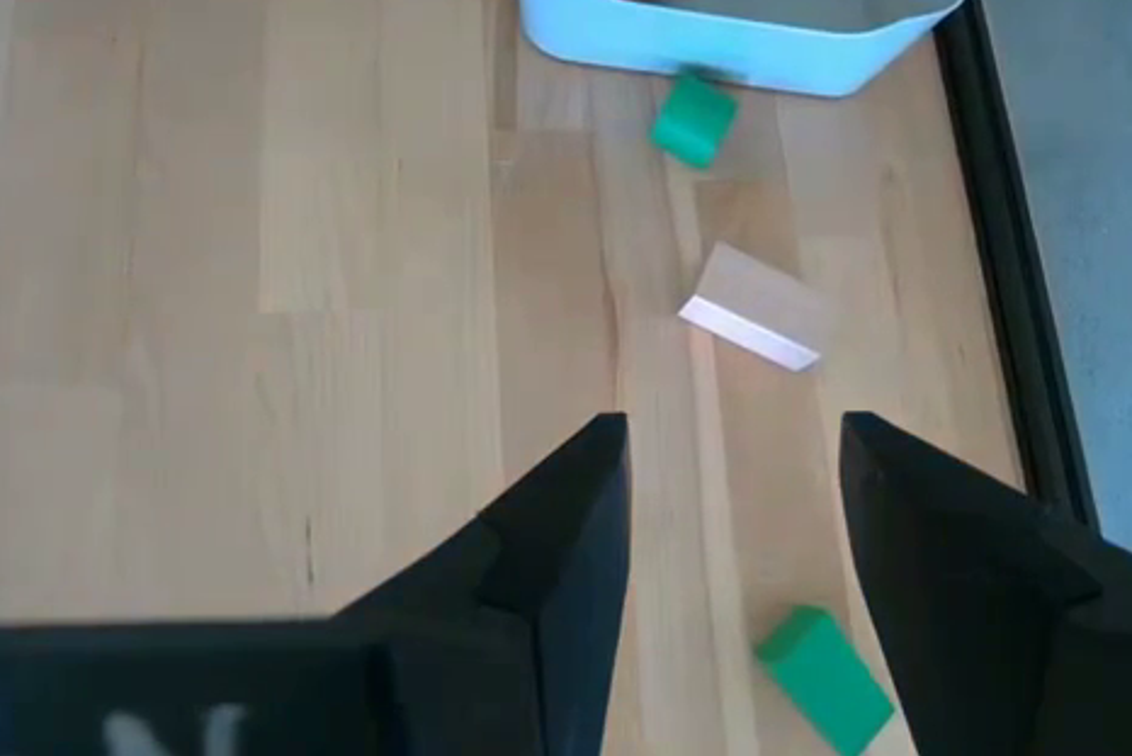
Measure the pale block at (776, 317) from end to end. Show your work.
Actual size ≈ 6.2 cm
Edge pixels: (698, 278), (826, 342)
Size in pixels = √((826 - 698)² + (342 - 278)²) = 143 px
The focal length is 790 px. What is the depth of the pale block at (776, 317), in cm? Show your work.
Depth = focal length · actual size / size in pixels = 790 · 6.2 / 143 = 34.3 cm
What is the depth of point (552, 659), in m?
0.064
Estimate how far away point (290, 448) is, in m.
0.307
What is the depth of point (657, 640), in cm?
31.9
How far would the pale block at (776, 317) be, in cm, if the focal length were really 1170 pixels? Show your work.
Depth = focal length · actual size / size in pixels = 1170 · 6.2 / 143 = 50.7 cm
